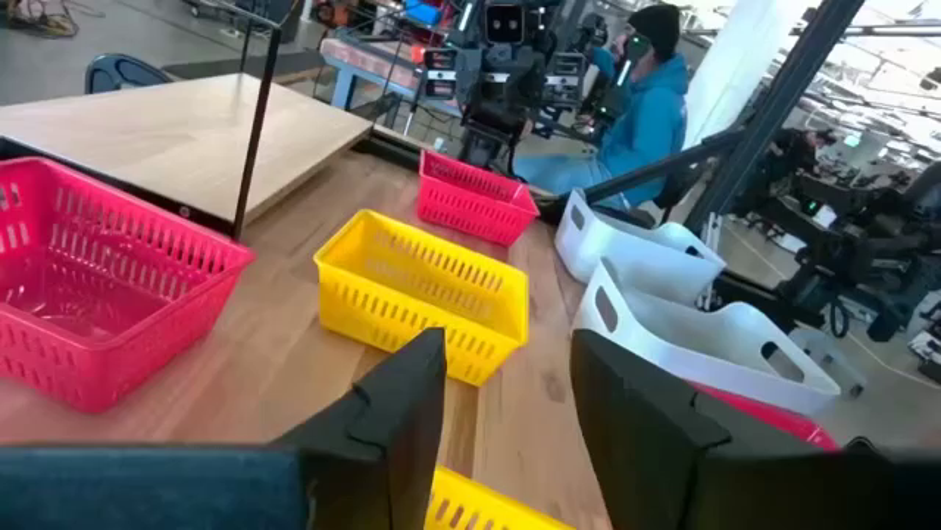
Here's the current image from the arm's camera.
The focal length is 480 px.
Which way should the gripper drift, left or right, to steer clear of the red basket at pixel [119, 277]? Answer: Right
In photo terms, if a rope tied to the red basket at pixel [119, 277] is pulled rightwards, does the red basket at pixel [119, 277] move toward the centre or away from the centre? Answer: Toward the centre
